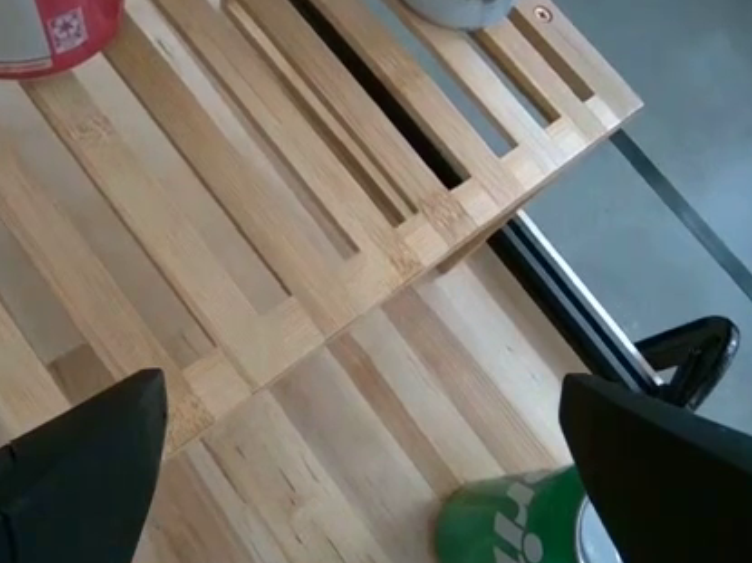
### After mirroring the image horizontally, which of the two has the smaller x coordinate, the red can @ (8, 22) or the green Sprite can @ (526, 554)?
the green Sprite can

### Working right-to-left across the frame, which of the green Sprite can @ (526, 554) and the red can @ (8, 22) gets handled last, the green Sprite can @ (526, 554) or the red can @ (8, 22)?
the red can

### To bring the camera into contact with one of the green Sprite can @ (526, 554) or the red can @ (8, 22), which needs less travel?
the red can

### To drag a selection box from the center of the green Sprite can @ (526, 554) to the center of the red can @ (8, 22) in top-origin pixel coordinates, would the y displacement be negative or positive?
negative

